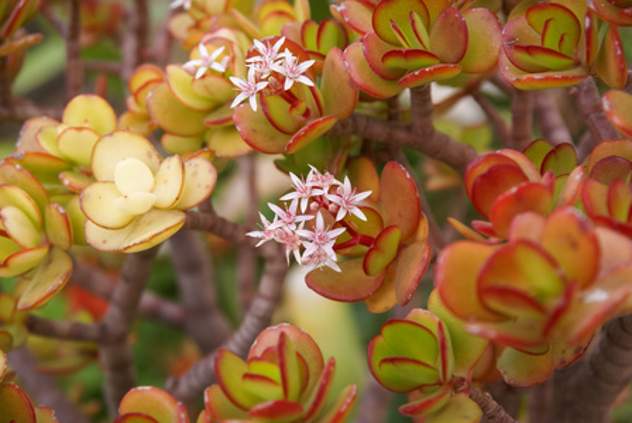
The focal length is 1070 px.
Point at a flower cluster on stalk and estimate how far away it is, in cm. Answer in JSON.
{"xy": [313, 203], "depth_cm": 48.0}
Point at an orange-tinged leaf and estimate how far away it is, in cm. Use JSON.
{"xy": [572, 246], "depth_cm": 39.1}
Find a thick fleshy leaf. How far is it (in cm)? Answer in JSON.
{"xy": [137, 231], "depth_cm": 48.5}
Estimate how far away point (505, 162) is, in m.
0.44
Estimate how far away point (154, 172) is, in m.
0.51
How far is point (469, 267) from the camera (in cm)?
40.9
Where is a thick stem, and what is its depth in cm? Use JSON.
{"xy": [123, 327], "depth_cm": 63.5}
